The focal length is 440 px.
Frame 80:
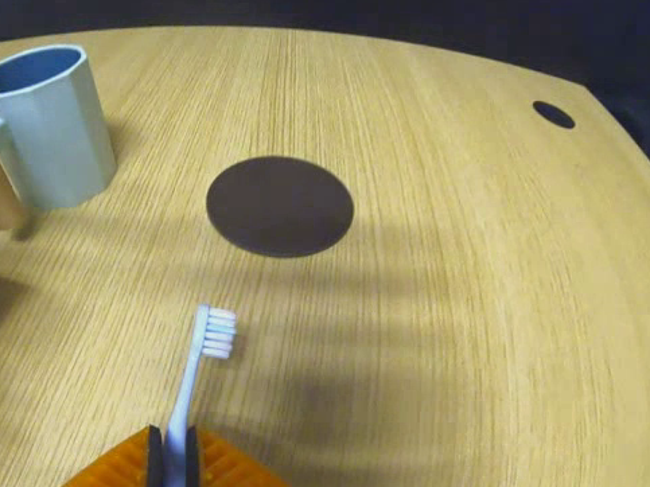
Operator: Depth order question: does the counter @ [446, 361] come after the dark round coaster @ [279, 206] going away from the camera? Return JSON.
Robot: {"answer": false}
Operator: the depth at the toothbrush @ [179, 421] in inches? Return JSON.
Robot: {"answer_in": 5.6}
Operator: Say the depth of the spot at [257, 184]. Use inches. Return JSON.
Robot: {"answer_in": 10.7}
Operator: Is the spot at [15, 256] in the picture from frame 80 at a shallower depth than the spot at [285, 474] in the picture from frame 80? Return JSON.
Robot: {"answer": false}
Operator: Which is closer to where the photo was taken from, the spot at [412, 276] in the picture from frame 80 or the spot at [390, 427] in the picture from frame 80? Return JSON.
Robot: {"answer": "spot at [390, 427] in the picture from frame 80"}
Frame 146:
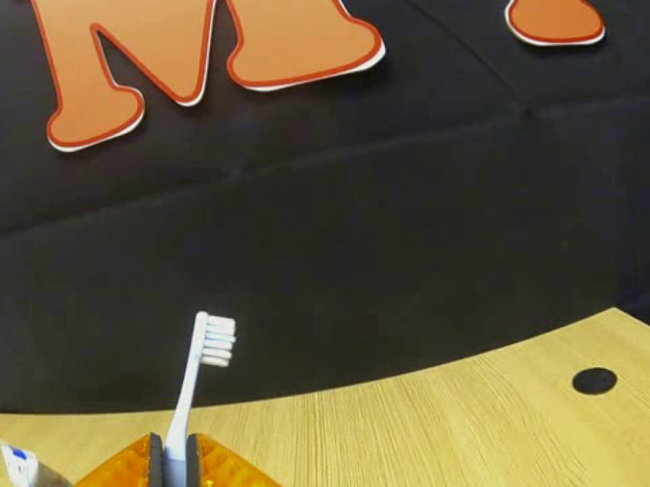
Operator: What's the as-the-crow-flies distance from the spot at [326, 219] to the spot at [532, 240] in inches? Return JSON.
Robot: {"answer_in": 9.2}
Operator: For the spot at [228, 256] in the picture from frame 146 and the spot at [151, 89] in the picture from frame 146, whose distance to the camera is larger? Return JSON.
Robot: {"answer": "spot at [228, 256] in the picture from frame 146"}
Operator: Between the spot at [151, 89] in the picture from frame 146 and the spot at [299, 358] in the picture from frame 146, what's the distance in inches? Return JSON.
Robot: {"answer_in": 14.4}
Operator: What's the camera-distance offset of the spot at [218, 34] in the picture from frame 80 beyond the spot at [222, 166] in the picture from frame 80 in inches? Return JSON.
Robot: {"answer_in": 7.0}
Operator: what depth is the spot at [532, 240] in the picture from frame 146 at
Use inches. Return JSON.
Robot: {"answer_in": 17.1}
